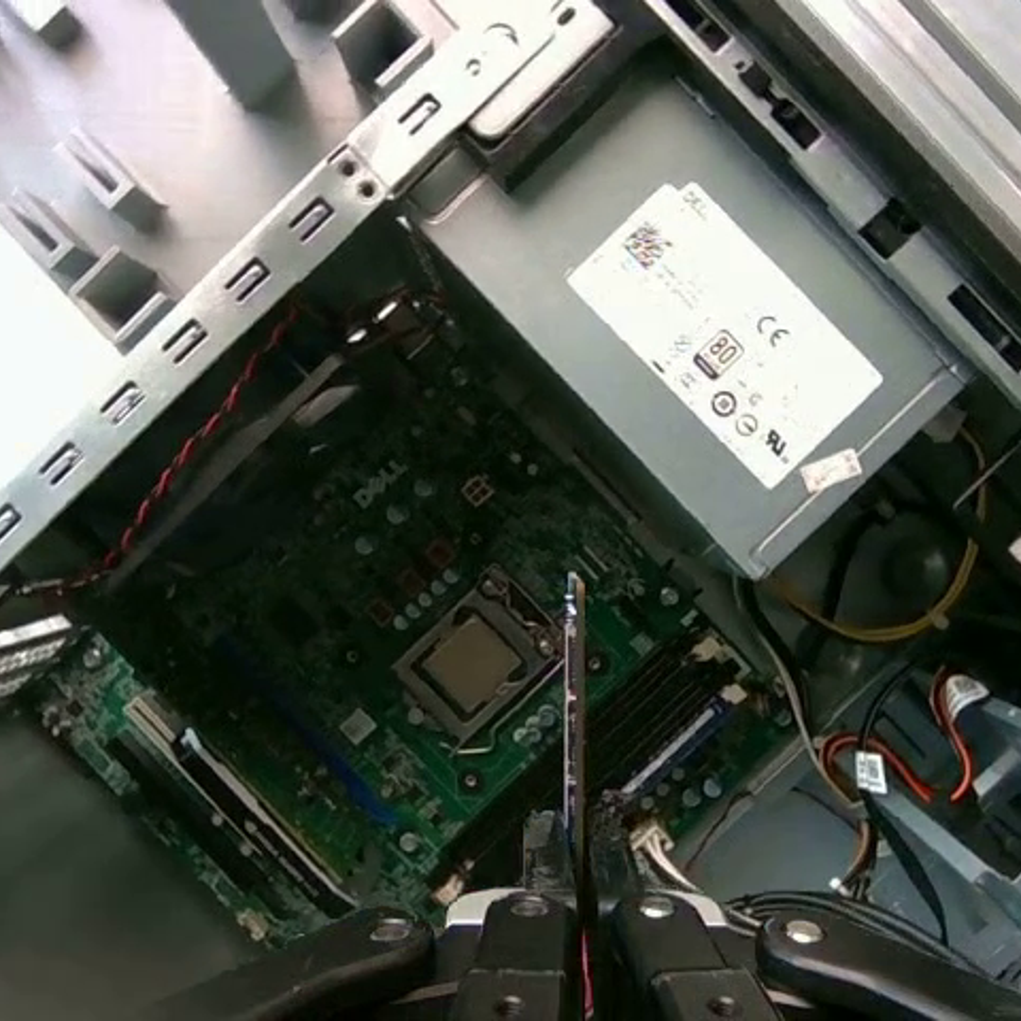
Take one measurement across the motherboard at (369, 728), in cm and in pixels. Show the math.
Real size ≈ 24.5 cm
Endpoints: (193, 869), (628, 524)
Size in the image = sqrt((628 - 193)^2 + (869 - 524)^2) = 555 px
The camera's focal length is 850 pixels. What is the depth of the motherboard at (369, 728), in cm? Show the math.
Distance from the camera = focal length * real size / size in the image = 850 * 24.5 / 555 = 37.5 cm
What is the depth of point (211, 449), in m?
0.22
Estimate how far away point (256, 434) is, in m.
0.22
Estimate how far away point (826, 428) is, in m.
0.22
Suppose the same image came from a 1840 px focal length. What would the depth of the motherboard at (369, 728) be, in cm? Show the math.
Distance from the camera = focal length * real size / size in the image = 1840 * 24.5 / 555 = 81.2 cm
